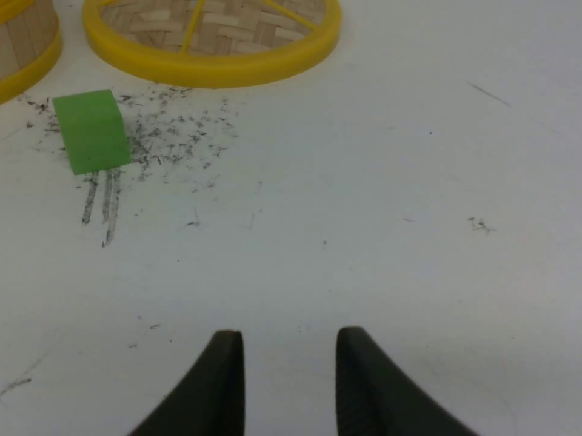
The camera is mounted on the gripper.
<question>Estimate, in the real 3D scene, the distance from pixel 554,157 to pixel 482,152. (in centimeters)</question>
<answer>Roughly 4.6 cm.</answer>
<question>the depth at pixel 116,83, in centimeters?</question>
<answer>Around 39.9 cm.</answer>
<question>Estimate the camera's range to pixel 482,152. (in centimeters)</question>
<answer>I'd say 36.7 cm.</answer>
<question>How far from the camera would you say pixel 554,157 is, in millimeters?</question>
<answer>369 mm from the camera.</answer>
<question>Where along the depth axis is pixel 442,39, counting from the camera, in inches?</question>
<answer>It's about 19.2 in away.</answer>
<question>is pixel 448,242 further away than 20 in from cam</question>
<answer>nope</answer>
